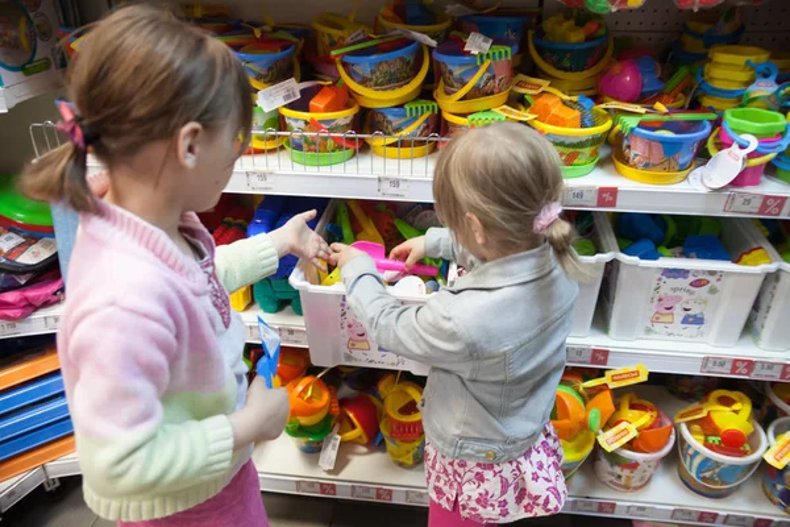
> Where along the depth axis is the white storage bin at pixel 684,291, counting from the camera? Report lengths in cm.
Roughly 191.1cm.
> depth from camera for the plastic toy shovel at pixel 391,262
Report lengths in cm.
About 192.6cm.
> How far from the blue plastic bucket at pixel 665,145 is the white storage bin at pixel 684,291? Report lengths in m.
Close to 0.320m.
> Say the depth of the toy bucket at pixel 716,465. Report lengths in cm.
Around 205.9cm.
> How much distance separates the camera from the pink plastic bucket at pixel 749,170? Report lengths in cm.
I'd say 177.4cm.
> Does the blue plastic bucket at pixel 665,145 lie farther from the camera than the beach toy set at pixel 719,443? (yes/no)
No
